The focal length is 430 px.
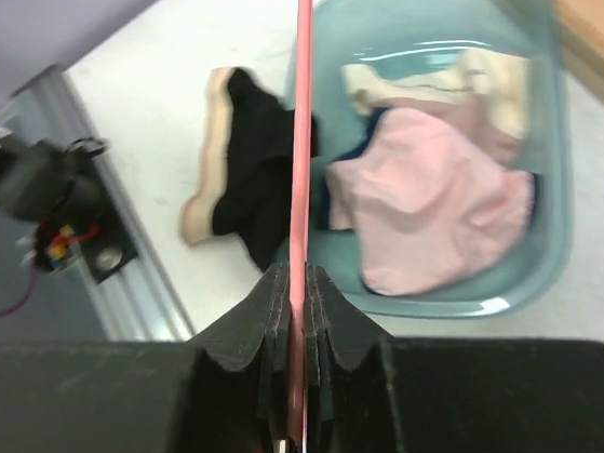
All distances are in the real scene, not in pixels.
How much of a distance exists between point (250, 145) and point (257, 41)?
27.0 cm

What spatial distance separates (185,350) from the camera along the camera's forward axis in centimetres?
3.2

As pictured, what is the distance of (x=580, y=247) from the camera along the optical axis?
1.287 feet

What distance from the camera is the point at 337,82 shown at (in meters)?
0.495

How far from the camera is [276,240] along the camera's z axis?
388 millimetres

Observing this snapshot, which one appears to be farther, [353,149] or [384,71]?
[384,71]

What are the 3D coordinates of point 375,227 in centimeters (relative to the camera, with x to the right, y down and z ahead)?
(6.9, 0.1, 40.2)

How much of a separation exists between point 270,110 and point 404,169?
5.27 inches

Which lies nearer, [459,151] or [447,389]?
[447,389]

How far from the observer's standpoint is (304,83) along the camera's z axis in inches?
4.90

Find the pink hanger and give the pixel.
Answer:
[303, 118]

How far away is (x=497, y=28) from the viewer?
1.474 ft

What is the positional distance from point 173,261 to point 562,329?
15.89 inches

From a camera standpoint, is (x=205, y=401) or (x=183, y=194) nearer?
(x=205, y=401)

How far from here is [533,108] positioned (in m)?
0.405

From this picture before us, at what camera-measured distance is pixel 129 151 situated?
57.2 cm

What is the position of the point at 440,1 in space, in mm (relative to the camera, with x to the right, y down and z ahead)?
(151, -246, 455)

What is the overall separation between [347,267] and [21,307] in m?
0.421
